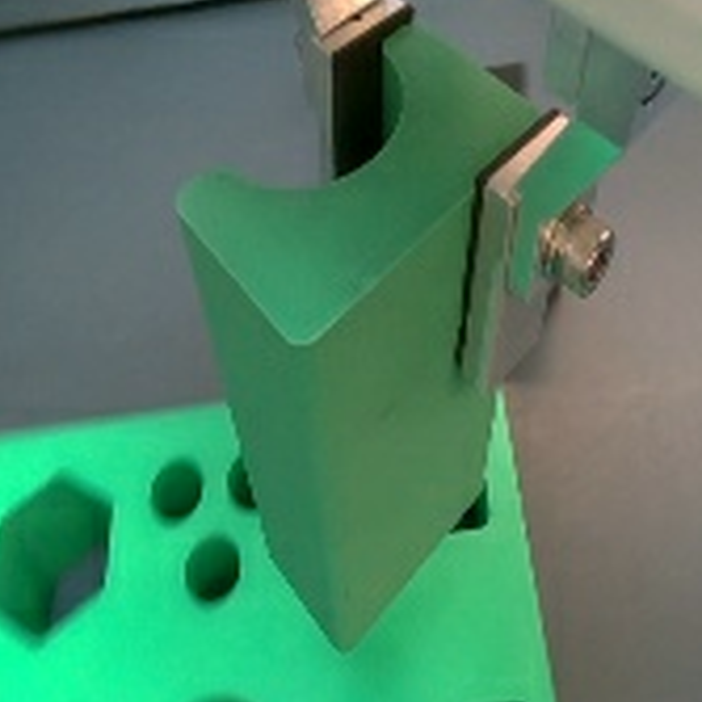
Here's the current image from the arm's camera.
closer: point <624, 245> or point <531, 250> = point <531, 250>
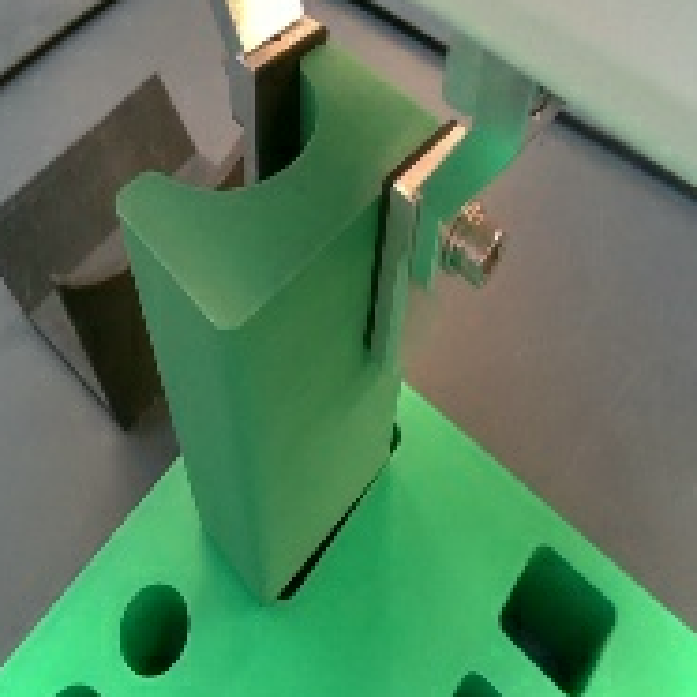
closer: point <237, 196> or point <661, 470> = point <237, 196>
